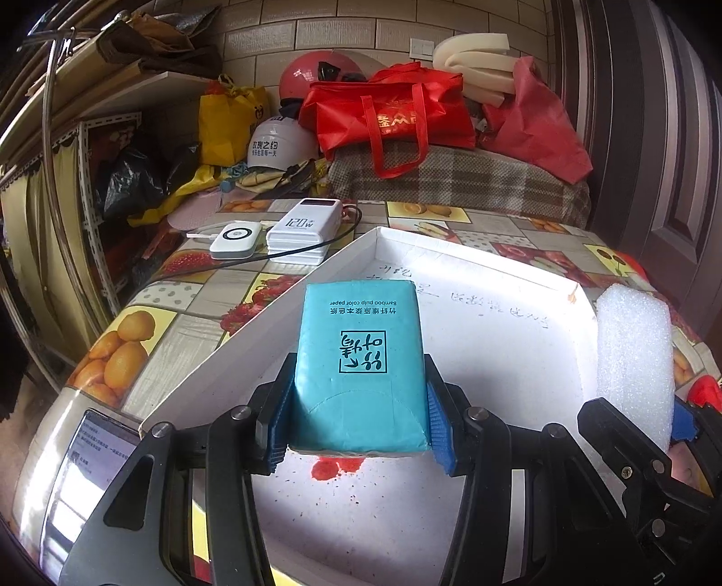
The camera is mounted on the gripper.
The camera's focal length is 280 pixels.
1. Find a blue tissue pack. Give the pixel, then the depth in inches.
(359, 356), 3.9 inches
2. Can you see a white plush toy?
No.
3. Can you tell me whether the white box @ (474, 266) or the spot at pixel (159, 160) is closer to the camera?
The white box @ (474, 266).
